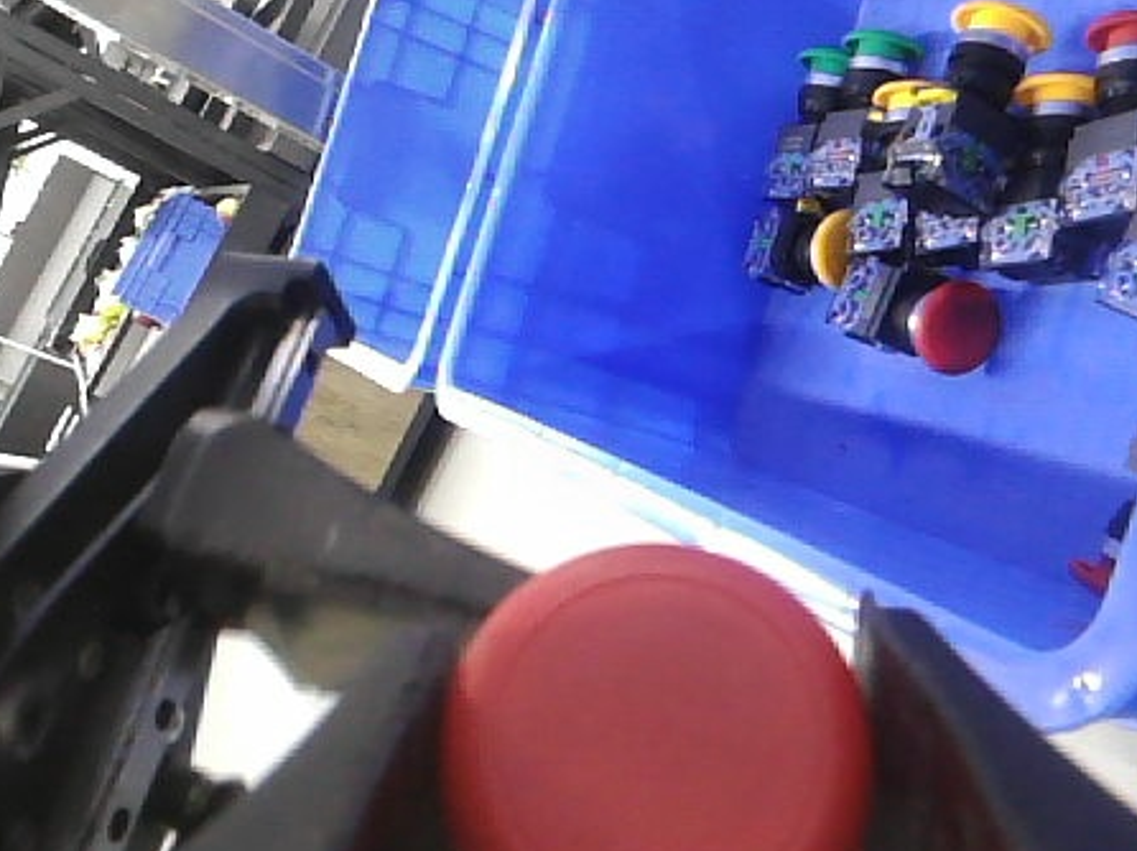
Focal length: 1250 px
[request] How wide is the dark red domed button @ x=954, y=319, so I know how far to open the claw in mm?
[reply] Side to side, the width of the dark red domed button @ x=954, y=319 is about 36mm.
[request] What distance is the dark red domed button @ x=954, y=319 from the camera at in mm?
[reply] Looking through the camera, the dark red domed button @ x=954, y=319 is about 502mm away.
